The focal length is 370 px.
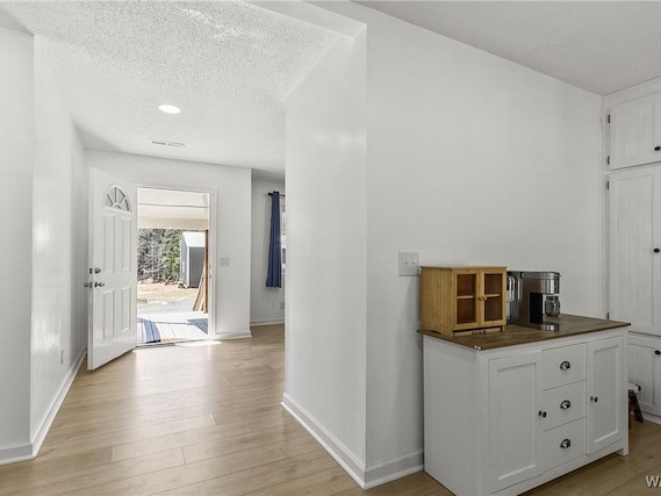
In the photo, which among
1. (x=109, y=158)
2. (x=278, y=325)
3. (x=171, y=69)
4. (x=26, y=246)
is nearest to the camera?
(x=26, y=246)

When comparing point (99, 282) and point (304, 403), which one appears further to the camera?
point (99, 282)

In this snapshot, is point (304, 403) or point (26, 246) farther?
point (304, 403)

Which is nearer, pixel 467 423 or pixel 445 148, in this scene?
pixel 467 423

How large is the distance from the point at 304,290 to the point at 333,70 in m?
1.48

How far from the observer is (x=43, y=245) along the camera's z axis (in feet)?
8.16

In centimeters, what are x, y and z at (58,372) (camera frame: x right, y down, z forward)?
(-218, 100, 298)

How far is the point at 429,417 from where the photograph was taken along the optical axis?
206 centimetres

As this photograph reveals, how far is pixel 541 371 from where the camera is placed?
6.36 ft

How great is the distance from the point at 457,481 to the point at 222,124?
347 cm

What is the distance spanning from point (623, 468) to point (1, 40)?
172 inches

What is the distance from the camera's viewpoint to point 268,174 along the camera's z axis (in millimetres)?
6007

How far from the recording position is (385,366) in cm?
205

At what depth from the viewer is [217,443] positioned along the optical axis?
241 cm

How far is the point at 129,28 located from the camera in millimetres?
2168

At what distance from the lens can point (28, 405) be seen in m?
2.19

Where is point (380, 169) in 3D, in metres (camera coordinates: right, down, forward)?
(0.27, -0.43, 2.05)

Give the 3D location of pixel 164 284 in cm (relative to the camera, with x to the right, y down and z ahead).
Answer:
(-452, 98, 1013)

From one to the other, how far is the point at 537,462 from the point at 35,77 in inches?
142

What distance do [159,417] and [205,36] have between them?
2649mm

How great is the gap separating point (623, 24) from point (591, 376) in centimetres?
203

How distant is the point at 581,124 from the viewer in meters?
2.96

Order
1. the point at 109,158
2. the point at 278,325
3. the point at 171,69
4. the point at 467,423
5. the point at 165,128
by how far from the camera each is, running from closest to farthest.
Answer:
the point at 467,423 → the point at 171,69 → the point at 165,128 → the point at 109,158 → the point at 278,325
